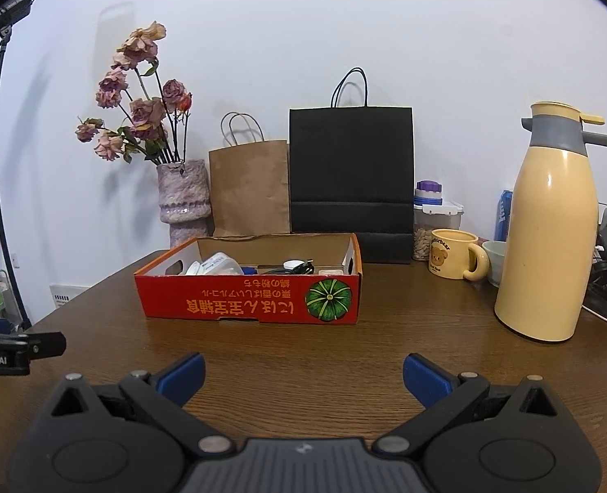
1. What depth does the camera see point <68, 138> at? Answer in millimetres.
Depth: 826 millimetres.
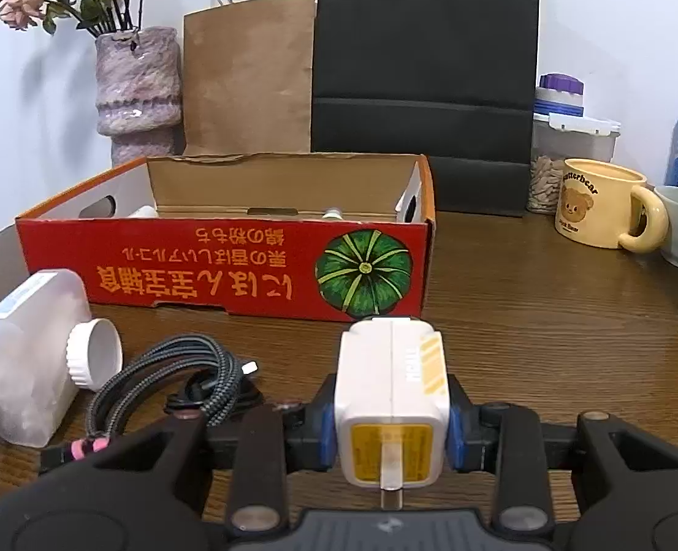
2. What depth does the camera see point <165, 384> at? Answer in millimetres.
Depth: 239 millimetres.
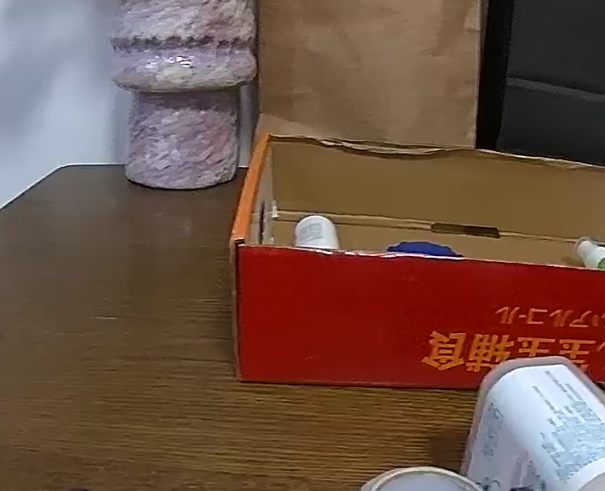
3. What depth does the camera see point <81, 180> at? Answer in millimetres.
Depth: 595 millimetres.
